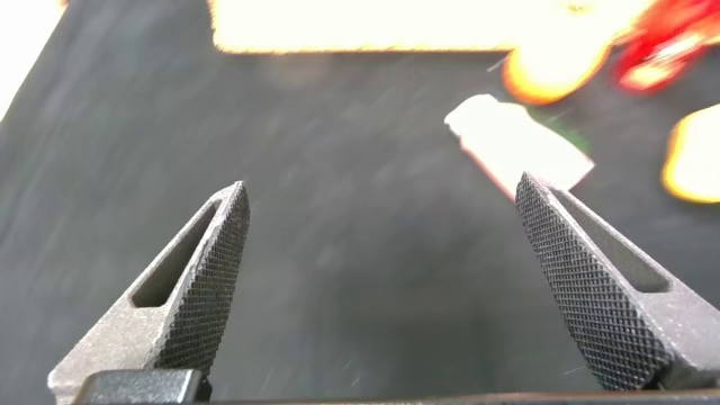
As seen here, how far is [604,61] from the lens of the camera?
1.405ft

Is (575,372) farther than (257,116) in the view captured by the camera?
No

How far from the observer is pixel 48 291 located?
0.24m

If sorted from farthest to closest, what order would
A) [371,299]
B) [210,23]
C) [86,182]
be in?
1. [210,23]
2. [86,182]
3. [371,299]

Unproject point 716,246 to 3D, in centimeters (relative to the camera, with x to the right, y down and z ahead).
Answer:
(30.2, 3.8, 30.0)

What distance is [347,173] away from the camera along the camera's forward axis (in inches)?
12.50

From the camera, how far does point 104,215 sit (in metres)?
0.28

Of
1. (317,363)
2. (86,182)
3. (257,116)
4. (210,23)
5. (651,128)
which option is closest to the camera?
(317,363)

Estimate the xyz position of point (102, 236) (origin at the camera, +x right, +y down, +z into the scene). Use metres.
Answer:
(-0.187, 0.027, 0.269)

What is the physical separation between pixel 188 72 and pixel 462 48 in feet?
1.00

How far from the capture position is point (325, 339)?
0.24m

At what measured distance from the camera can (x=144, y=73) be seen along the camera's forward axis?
14.56 inches

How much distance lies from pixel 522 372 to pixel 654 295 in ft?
0.63

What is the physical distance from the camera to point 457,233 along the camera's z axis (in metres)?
0.29

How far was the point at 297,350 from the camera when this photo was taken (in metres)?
0.23

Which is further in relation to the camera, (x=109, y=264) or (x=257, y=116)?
(x=257, y=116)

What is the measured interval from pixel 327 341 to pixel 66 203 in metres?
0.23

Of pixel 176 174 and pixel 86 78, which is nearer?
pixel 176 174

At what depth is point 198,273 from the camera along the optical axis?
3.36 inches

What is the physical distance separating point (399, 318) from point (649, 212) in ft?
0.81

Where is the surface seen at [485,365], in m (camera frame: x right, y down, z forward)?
(0.087, 0.108, 0.238)

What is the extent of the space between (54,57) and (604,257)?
497 millimetres

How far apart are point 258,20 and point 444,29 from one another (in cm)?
20.2
